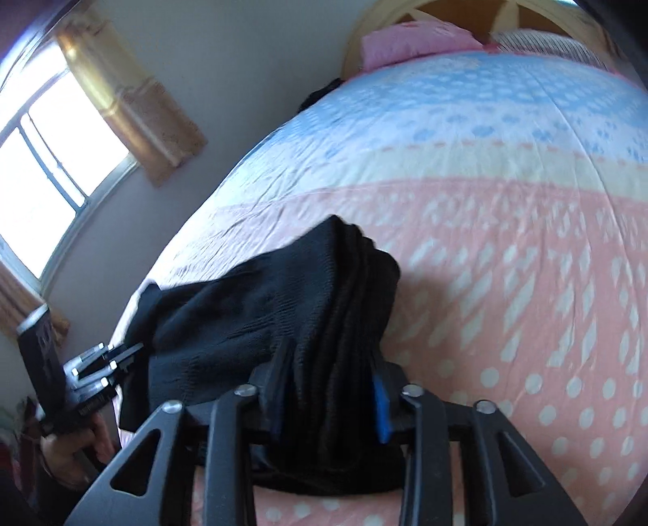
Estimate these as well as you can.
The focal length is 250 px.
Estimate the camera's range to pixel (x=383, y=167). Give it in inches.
~9.4 in.
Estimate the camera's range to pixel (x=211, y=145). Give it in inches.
~47.5 in.
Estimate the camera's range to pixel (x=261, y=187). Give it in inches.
~14.9 in.
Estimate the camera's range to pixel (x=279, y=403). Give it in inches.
~2.9 in.
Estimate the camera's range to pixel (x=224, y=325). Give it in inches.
~5.9 in.
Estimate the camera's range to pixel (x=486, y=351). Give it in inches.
~4.0 in.
